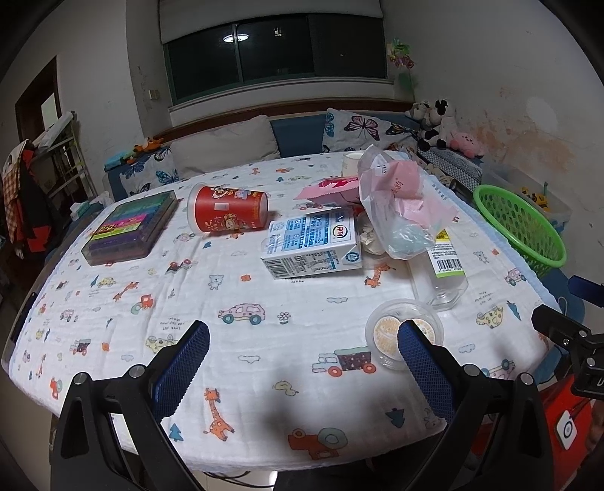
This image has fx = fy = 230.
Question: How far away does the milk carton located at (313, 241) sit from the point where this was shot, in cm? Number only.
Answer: 25

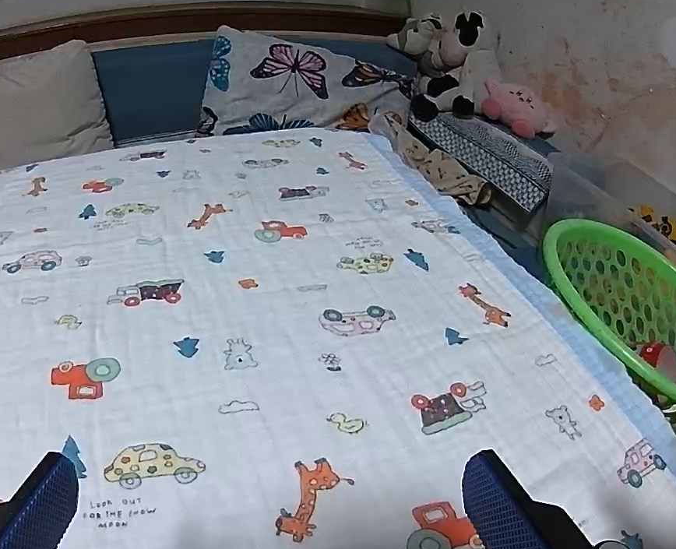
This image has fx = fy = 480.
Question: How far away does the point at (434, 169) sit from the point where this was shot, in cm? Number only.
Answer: 121

